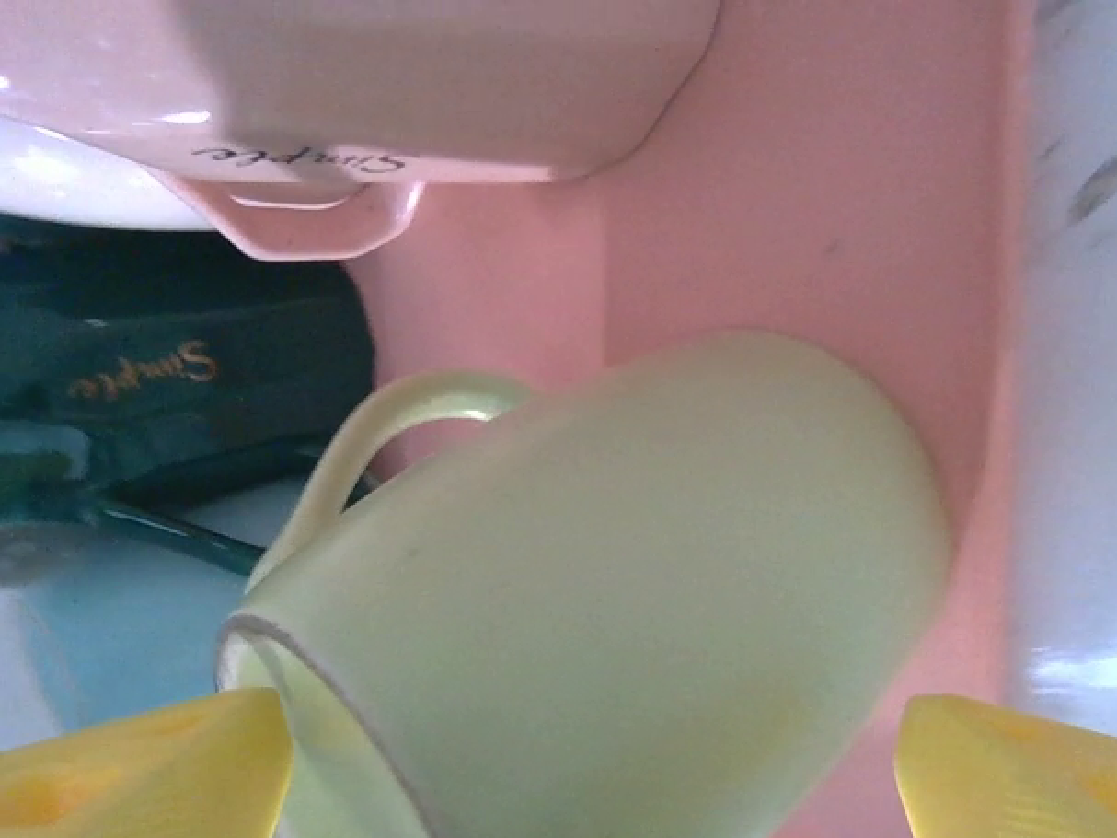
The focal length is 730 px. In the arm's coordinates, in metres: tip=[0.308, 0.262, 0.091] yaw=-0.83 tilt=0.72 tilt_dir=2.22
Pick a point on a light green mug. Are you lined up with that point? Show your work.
Light green mug: pixel (582, 649)
Going straight down, the gripper lands at: (593, 727)
Gap right in the image: about 0.004 m
Gap up in the image: about 0.018 m
Image right, in the arm's axes = (cos(yaw), sin(yaw)) = (cos(-0.83), sin(-0.83)) = (0.675, -0.738)
Image up, in the arm's axes = (-sin(yaw), cos(yaw)) = (0.738, 0.675)
Move = gap right * image right + gap up * image up = 0.004 * (0.675, -0.738) + 0.018 * (0.738, 0.675) = (0.016, 0.009) m
New position = tip + move = (0.308, 0.262) + (0.016, 0.009) = (0.324, 0.271) m
Length of the move = sqrt(0.016^2 + 0.009^2) = 0.018 m
Lined up (within 0.02 m)? 0.018 < 0.02, so yes
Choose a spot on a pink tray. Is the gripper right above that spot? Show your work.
Pink tray: pixel (823, 188)
Going straight down, the gripper lands at: (593, 727)
Gap right in the image: about -0.011 m, after correcting for the viewing angle (in raw pixels, the point is right of the landing spot)
Gap up in the image: about 0.063 m
Image right, in the arm's axes = (cos(yaw), sin(yaw)) = (cos(-0.83), sin(-0.83)) = (0.675, -0.738)
Image up, in the arm's axes = (-sin(yaw), cos(yaw)) = (0.738, 0.675)
Move = gap right * image right + gap up * image up = -0.011 * (0.675, -0.738) + 0.063 * (0.738, 0.675) = (0.039, 0.051) m
New position = tip + move = (0.308, 0.262) + (0.039, 0.051) = (0.347, 0.313) m
Length of the move = sqrt(0.039^2 + 0.051^2) = 0.064 m
Lined up (within 0.02 m)? 0.064 >= 0.02, so no
